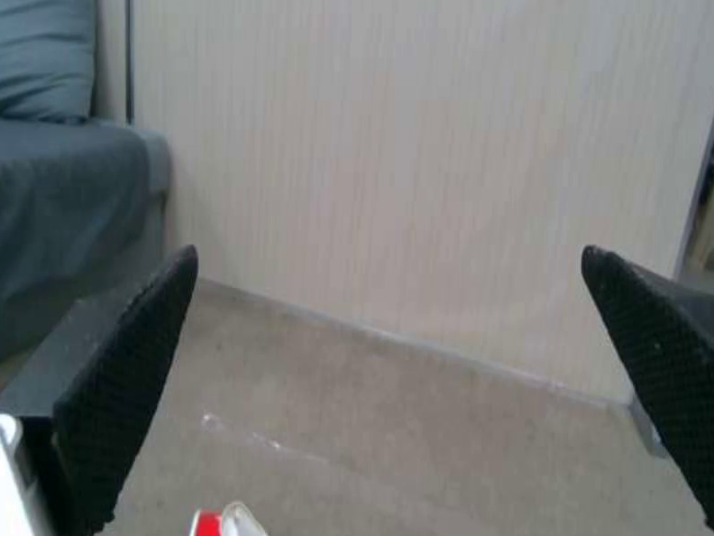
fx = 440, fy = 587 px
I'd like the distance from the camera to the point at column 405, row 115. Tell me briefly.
Depth: 94.6 cm.
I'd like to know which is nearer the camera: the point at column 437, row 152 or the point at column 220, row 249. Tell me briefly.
It's the point at column 437, row 152.
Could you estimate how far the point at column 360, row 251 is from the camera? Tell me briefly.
105.1 cm, roughly.
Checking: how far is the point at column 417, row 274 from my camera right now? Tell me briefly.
Its depth is about 102.8 cm.
